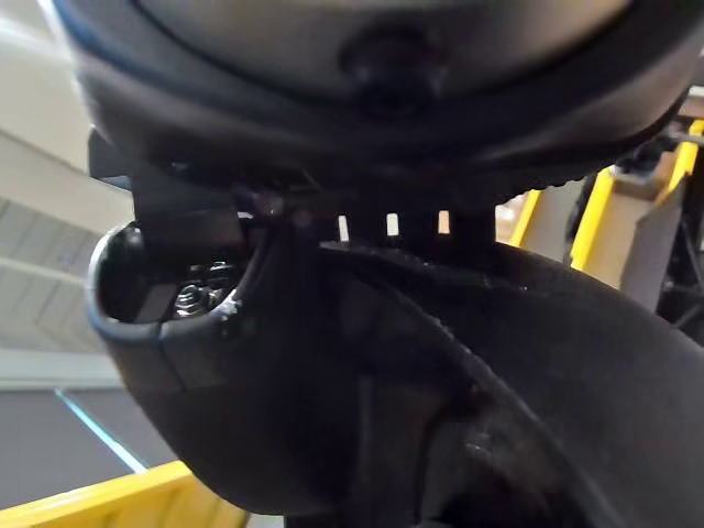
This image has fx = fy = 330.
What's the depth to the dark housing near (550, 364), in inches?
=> 2.4
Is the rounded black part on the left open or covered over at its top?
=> It is open at the top, with a shiny metal fastener visible inside.
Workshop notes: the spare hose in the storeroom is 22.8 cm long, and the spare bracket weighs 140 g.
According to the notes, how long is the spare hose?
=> 22.8 cm
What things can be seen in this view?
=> There are large black machine-like parts up close, a metal fastener, yellow structures, and a pale panelled surface on the left.
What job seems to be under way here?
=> No clear task can be made out, as the view is mostly filled by black equipment very close to the camera.
